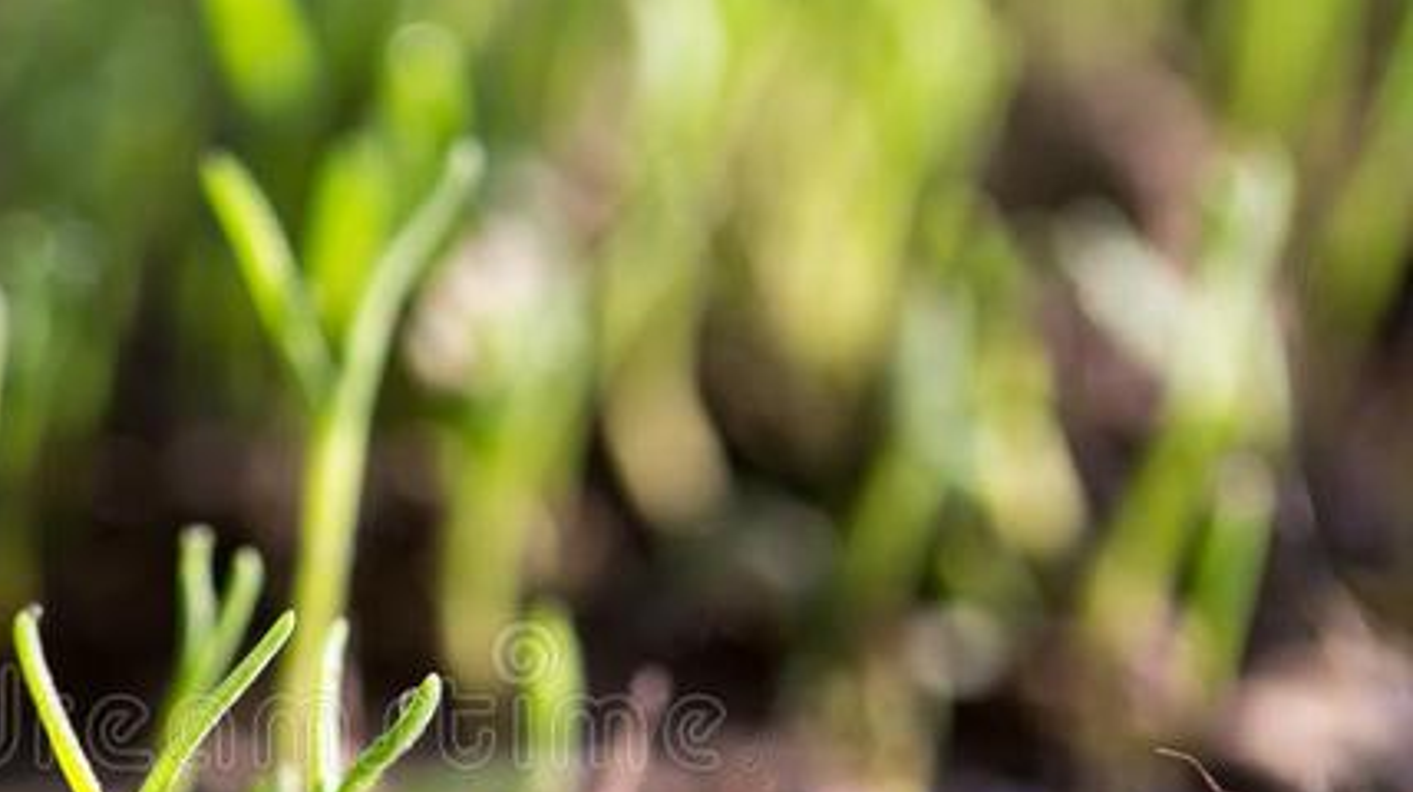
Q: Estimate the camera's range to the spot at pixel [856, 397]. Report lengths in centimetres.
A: 29 cm
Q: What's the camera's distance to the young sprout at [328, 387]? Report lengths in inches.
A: 9 in
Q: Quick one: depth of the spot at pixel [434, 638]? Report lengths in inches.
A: 11 in
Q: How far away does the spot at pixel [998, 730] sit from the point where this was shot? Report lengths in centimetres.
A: 26 cm
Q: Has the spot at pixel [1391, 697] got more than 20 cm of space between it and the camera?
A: Yes
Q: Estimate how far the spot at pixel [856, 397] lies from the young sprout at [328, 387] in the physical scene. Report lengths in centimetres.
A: 8 cm
